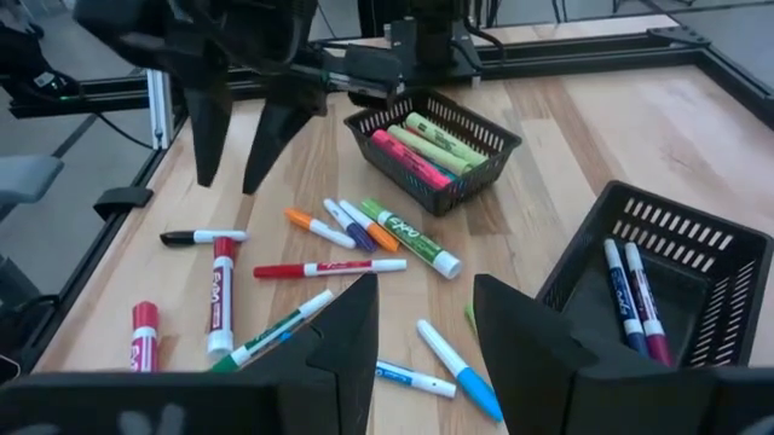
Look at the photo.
Operator: Trimming the picture from its right side, which would disappear sooner: the cap at pixel 146,309 or the orange-capped marker at pixel 299,218?
Robot: the orange-capped marker
Operator: With pixel x increasing to the right, is the cap at pixel 146,309's x-coordinate minus the image centre's x positive or negative?
Robot: negative
